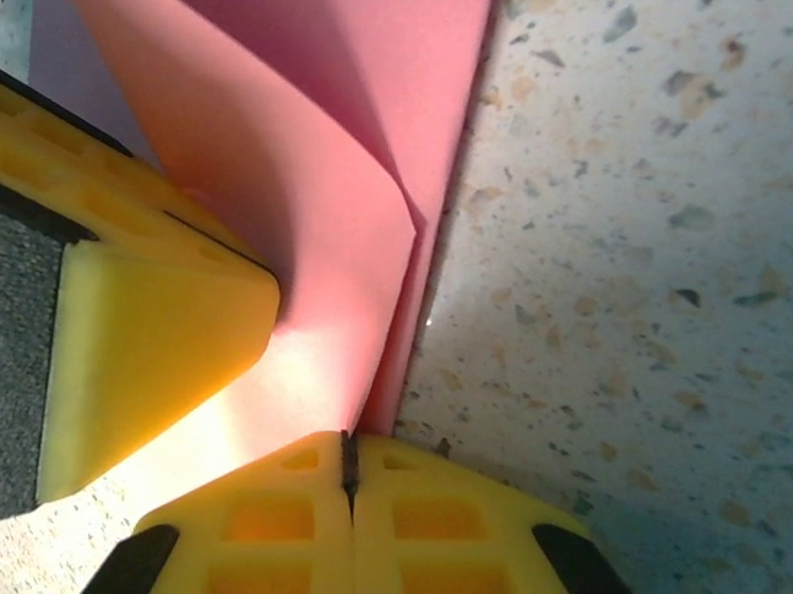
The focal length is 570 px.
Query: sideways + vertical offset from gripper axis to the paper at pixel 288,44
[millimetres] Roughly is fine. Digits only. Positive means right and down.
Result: [-10, -63]
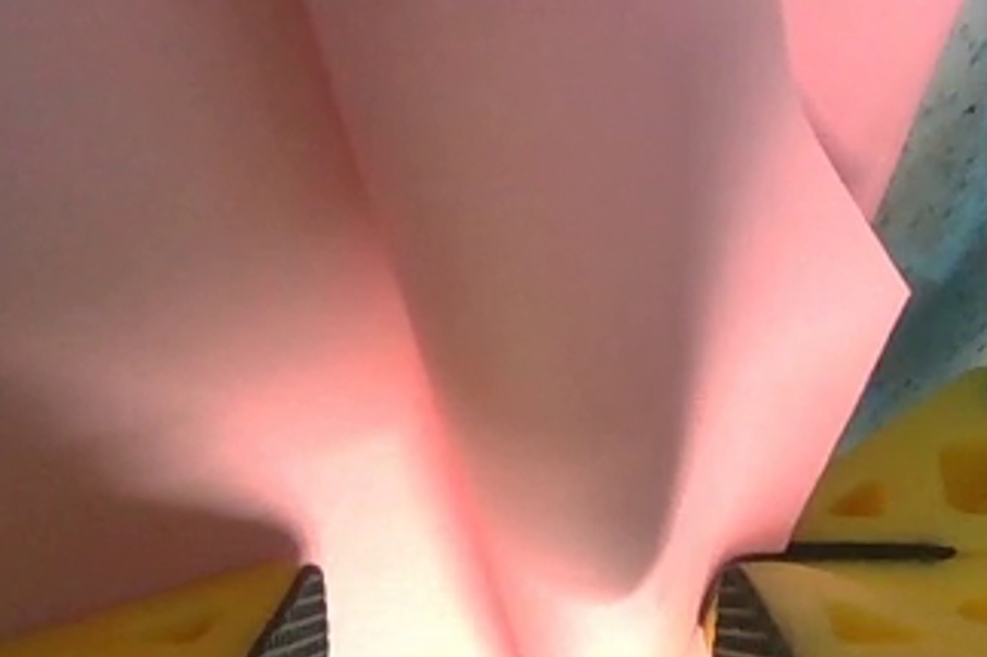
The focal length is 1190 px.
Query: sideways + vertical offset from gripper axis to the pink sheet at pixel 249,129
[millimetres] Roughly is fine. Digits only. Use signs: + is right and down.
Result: [-15, -45]
